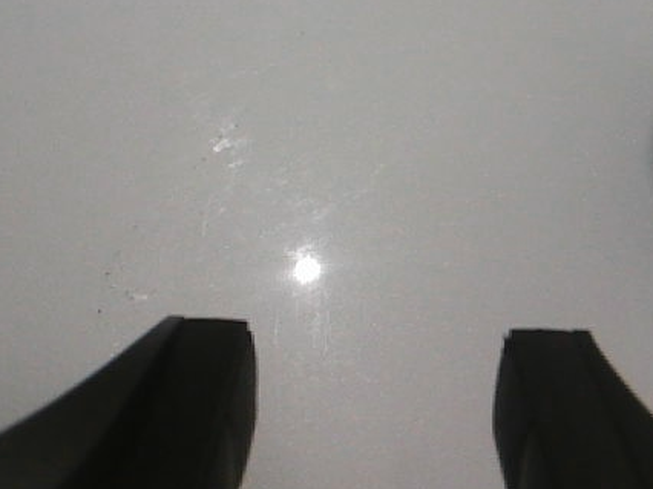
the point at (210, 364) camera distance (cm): 10.4
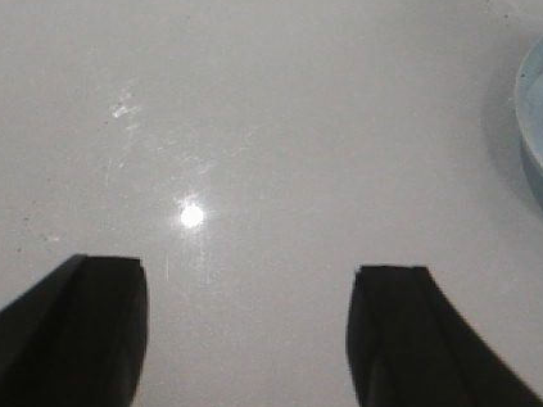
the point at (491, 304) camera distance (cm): 34.2
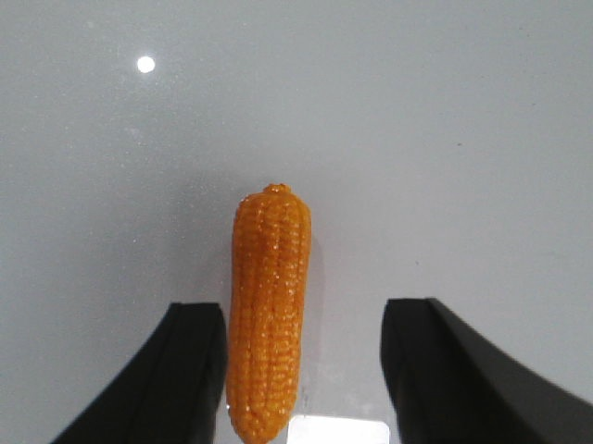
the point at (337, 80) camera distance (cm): 31.0
